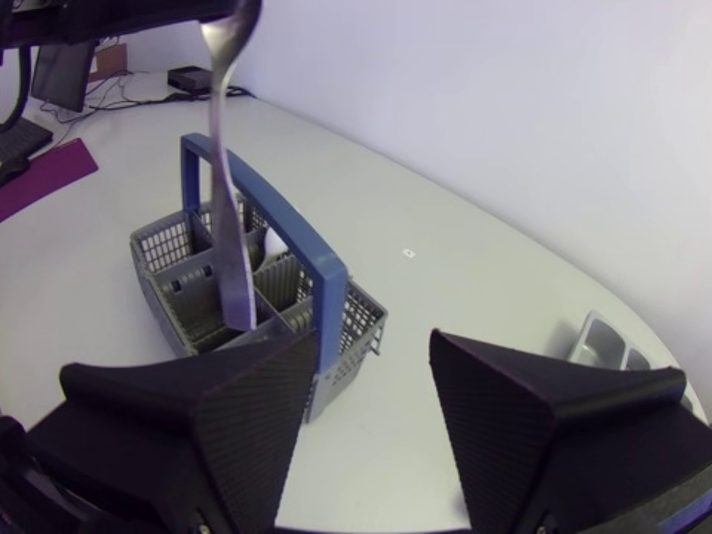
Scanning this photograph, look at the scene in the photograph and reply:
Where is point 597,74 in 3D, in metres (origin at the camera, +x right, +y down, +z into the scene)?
(0.438, -0.350, 0.425)

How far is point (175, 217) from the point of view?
0.315 metres

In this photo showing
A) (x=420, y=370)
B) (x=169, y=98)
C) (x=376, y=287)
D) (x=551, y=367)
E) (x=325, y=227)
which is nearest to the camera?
(x=551, y=367)

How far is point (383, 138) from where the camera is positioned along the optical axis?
0.775 metres

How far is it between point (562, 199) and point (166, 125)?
956 millimetres

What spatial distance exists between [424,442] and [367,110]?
72.4 centimetres

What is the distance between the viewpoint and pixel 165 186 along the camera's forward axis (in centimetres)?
53.8

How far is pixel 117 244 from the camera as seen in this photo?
41.8 centimetres

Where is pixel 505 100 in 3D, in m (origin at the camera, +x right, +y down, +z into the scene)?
(0.293, -0.330, 0.563)

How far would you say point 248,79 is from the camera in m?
0.948

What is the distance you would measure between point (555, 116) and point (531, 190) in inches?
6.54

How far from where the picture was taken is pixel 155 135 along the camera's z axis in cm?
67.2

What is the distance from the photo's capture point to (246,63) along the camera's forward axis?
919mm

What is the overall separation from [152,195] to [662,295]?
1.049 meters

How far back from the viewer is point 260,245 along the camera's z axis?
340 mm

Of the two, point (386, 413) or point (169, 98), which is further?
point (169, 98)

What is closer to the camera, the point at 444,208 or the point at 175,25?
the point at 444,208

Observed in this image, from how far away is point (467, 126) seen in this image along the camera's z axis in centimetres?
63.8

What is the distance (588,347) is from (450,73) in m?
0.591

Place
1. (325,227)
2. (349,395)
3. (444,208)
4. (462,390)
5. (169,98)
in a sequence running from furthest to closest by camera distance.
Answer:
(169,98), (444,208), (325,227), (349,395), (462,390)

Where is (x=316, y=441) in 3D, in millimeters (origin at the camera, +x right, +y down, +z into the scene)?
(-40, 170, 297)

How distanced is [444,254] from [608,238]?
373mm

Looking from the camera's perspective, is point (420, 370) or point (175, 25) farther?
point (175, 25)
